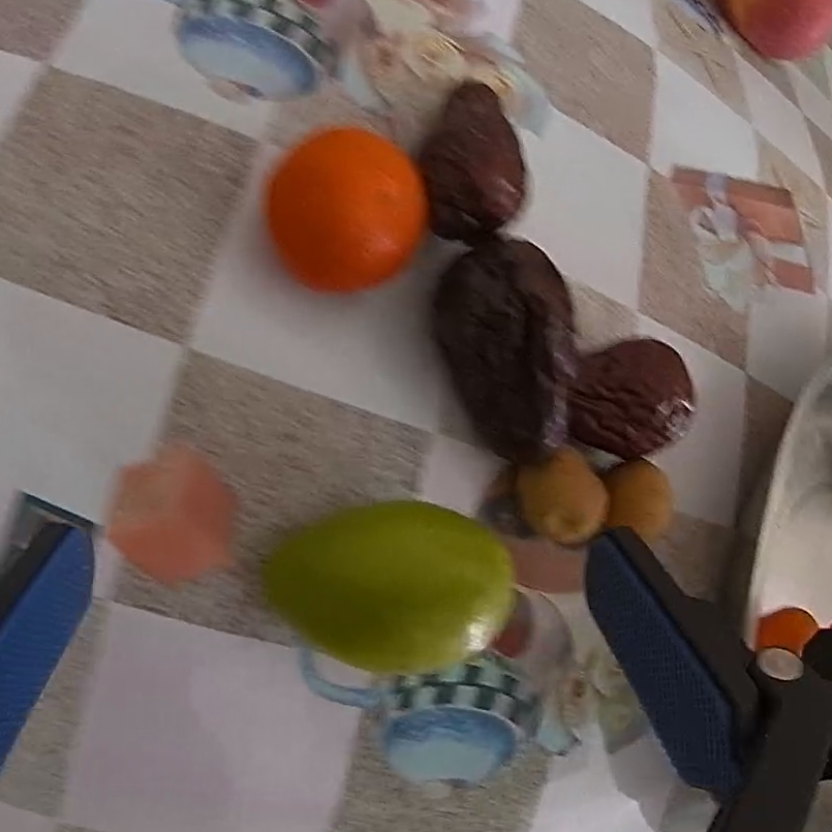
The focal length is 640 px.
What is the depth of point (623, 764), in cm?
16.0
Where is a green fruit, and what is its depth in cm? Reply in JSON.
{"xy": [396, 586], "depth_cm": 11.8}
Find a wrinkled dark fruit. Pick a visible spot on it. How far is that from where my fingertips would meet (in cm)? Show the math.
Where the fingertips would meet: pixel (334, 511), depth ≈ 13.1 cm
Wrinkled dark fruit: pixel (505, 339), depth ≈ 14.2 cm
Ahead = object depth - fingertip depth = 14.2 - 13.1 = 1.1 cm
Right of the fingertips ≈ 3.9 cm
Down from the fingertips ≈ -3.6 cm
Total distance = √(ahead² + right² + down²) = √(1.1² + 3.9² + (-3.6)²) = 5.4 cm
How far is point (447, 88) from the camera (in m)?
0.19
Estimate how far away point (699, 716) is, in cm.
6.3
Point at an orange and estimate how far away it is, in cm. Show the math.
Pixel: (344, 198)
Edges: (320, 131), (371, 285)
Apparent span = √((371 - 320)² + (285 - 131)²) = 162 px
Real span ≈ 3.7 cm
Distance from the camera = focal length · real span / apparent span = 640 · 3.7 / 162 = 14.6 cm
